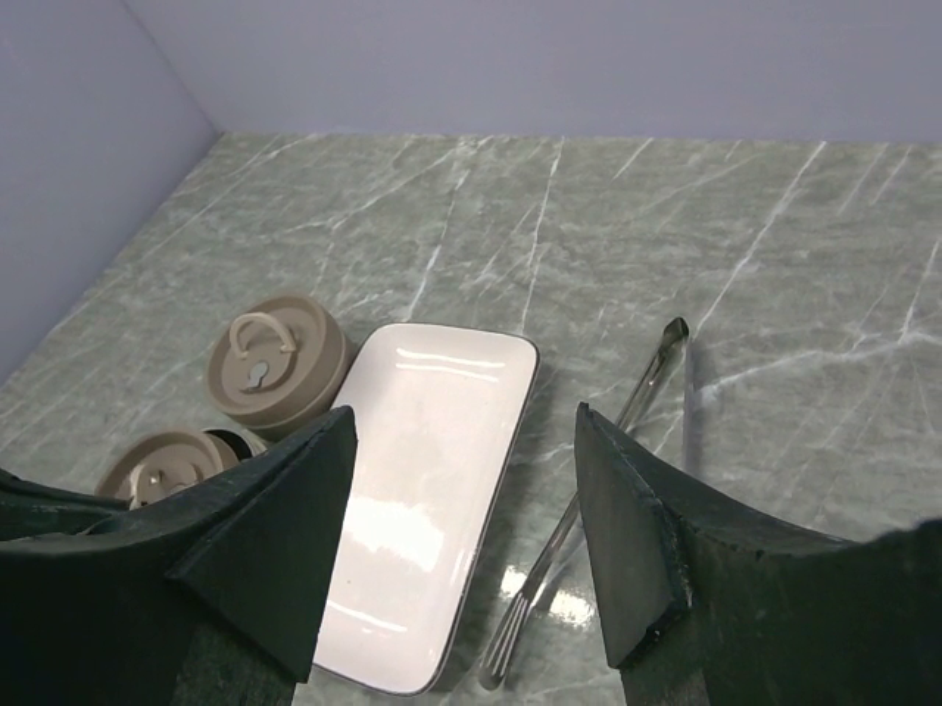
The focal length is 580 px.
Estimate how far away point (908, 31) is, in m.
0.416
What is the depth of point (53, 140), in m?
0.691
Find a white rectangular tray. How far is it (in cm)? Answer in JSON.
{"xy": [429, 471], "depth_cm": 42.0}
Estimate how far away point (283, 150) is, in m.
0.766
